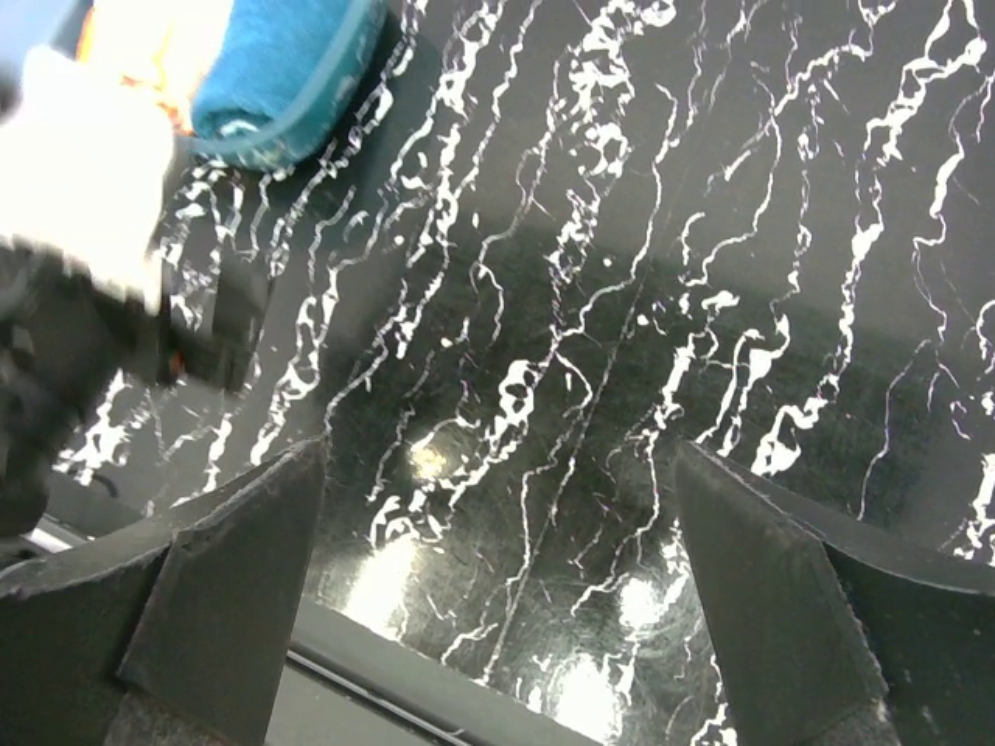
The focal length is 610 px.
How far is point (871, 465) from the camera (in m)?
0.37
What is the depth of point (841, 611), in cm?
7.7
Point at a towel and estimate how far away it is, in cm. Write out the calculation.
Position in the image: (277, 39)
Edge pixels: (223, 47), (307, 81)
Span in pixels = sqrt((307 - 223)^2 + (81 - 47)^2) = 91 px
Physical span ≈ 6.6 cm
Depth = focal length * physical span / span in pixels = 610 * 6.6 / 91 = 44.2 cm
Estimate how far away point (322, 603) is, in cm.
40.4
